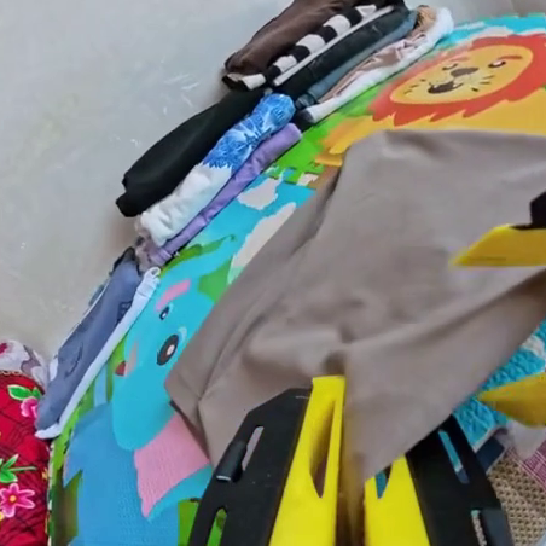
1. please estimate depth for the surface at [273, 425]
9cm.
2. please estimate depth for the surface at [311, 154]
67cm.
3. please estimate depth for the surface at [174, 250]
78cm.
4. please estimate depth for the surface at [232, 271]
55cm.
5. please estimate depth for the surface at [161, 399]
45cm.
